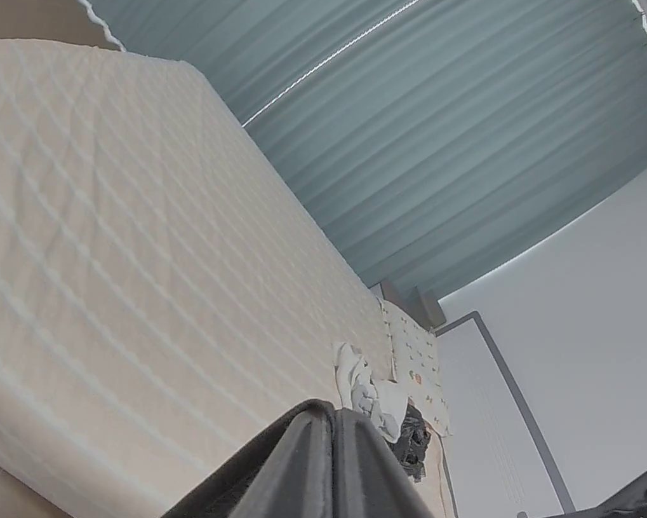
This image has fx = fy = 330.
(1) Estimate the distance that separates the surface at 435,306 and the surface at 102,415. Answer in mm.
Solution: 2083
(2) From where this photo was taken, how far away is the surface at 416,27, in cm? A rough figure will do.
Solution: 148
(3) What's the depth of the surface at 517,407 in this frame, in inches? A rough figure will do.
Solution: 50
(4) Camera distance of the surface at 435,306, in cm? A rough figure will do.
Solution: 216
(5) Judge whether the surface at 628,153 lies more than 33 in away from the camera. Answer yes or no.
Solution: yes
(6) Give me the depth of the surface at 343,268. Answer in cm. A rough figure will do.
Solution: 167
